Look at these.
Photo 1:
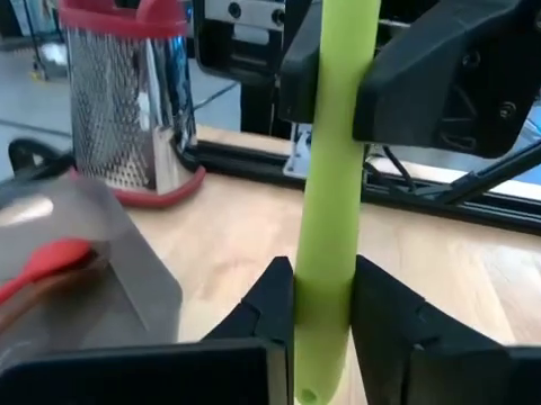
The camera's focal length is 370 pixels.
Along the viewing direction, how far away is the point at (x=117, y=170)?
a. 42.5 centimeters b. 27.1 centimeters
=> a.
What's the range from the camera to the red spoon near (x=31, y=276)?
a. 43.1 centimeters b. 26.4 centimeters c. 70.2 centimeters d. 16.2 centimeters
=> b.
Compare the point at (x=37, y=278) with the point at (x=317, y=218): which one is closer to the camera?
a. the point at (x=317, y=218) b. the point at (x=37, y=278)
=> a.
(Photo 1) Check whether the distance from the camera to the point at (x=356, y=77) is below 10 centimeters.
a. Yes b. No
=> a.
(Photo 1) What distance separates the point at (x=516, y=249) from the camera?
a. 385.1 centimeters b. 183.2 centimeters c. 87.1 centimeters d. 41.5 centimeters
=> d.
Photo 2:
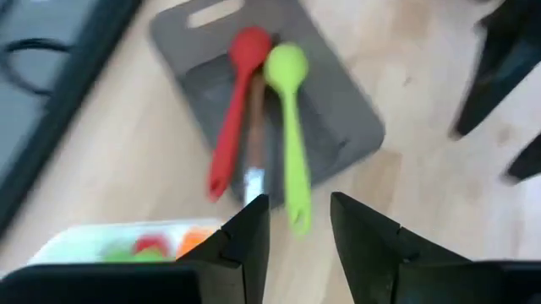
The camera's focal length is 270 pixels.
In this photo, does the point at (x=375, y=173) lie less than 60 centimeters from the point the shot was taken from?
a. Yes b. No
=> a.
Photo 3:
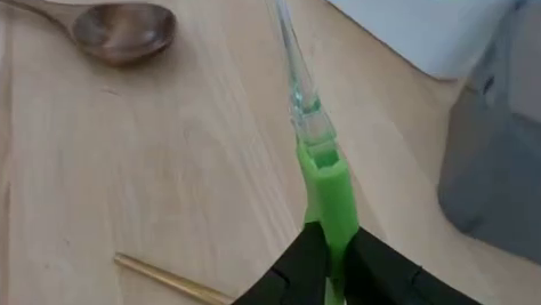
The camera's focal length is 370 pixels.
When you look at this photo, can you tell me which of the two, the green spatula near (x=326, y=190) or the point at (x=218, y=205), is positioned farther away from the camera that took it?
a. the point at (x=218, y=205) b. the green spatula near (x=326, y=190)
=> a.
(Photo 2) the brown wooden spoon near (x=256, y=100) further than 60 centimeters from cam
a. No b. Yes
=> a.
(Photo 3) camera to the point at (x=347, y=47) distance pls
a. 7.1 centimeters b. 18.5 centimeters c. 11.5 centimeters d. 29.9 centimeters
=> d.
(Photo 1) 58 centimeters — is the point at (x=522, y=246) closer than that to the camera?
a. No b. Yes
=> b.
